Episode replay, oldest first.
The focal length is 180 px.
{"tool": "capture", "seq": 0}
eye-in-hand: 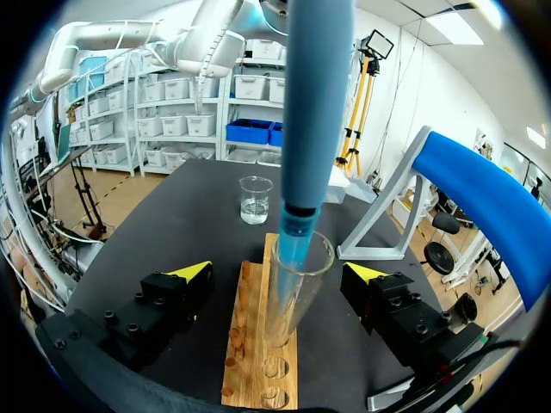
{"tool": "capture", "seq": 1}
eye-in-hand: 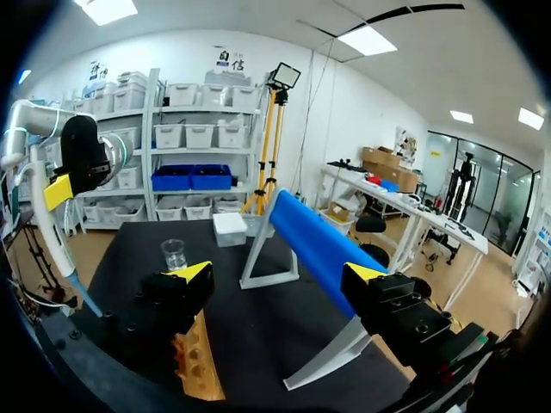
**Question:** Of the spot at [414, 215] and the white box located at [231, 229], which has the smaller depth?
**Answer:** white box located at [231, 229]

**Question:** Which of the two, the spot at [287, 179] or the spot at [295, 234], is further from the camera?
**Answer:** spot at [287, 179]

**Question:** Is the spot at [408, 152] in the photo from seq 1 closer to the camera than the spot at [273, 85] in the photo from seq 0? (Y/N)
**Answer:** N

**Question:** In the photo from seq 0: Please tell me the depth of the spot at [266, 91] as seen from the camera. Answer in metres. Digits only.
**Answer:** 1.48

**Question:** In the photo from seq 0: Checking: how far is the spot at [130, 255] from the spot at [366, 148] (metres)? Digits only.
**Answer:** 2.60

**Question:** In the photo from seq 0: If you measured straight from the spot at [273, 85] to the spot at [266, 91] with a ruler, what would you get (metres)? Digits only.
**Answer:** 0.15

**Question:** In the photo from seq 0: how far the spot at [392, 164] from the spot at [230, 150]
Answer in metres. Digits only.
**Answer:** 2.30

